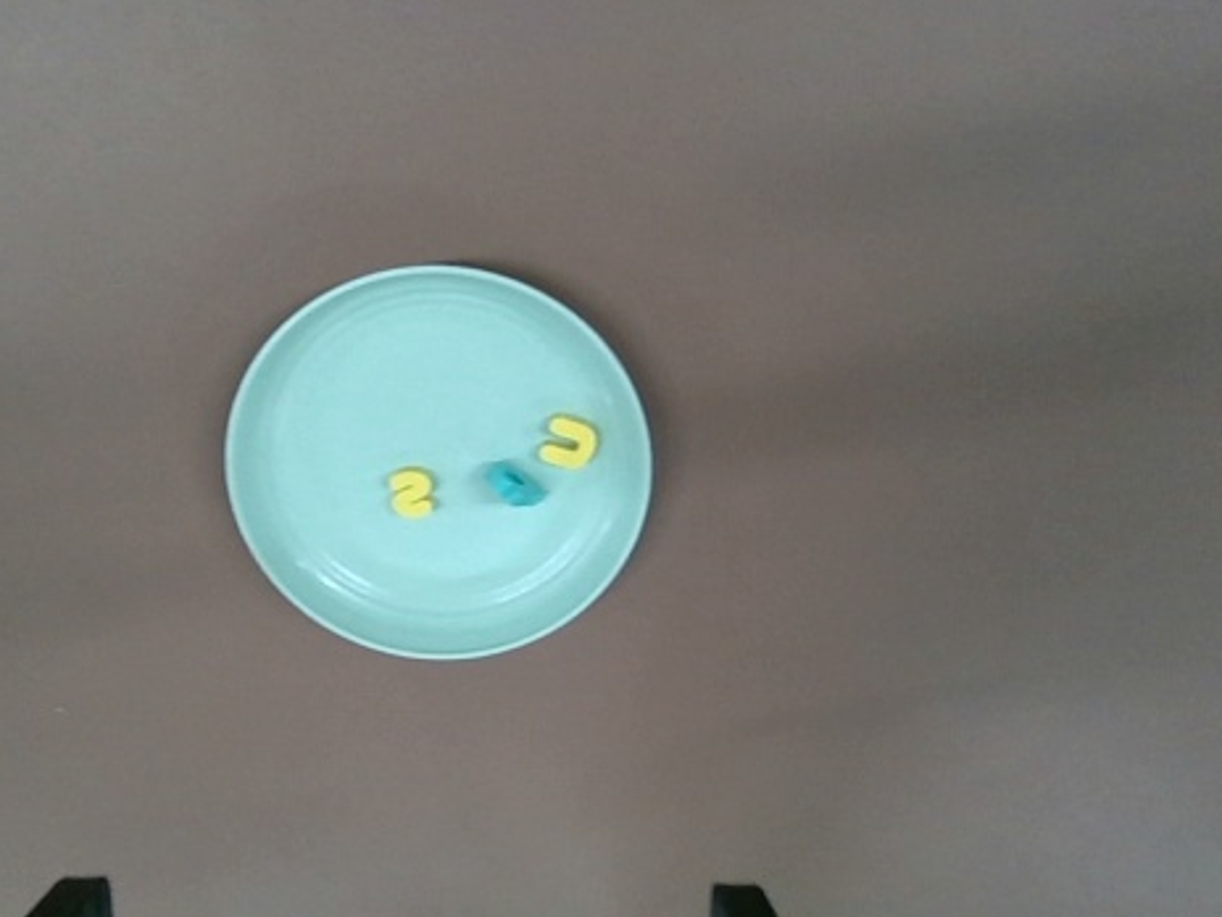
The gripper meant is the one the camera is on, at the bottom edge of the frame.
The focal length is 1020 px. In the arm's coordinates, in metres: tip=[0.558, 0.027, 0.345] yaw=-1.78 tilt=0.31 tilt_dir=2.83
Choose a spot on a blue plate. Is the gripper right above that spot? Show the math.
Blue plate: at (433, 367)
Spot straight below the gripper: (479, 365)
Offset right in the image ≈ -0.021 m
Offset up in the image ≈ 0.000 m
Image right, in the arm's axes = (cos(yaw), sin(yaw)) = (cos(-1.78), sin(-1.78)) = (-0.208, -0.978)
Image up, in the arm's axes = (-sin(yaw), cos(yaw)) = (0.978, -0.208)
Move = offset right × image right + offset up × image up = -0.021 × (-0.208, -0.978) + 0.000 × (0.978, -0.208) = (0.004, 0.021) m
New position = tip + move = (0.558, 0.027) + (0.004, 0.021) = (0.562, 0.048) m
Length of the move = √(0.004² + 0.021²) = 0.021 m
Lined up (within 0.02 m)? 0.021 ≥ 0.02, so no
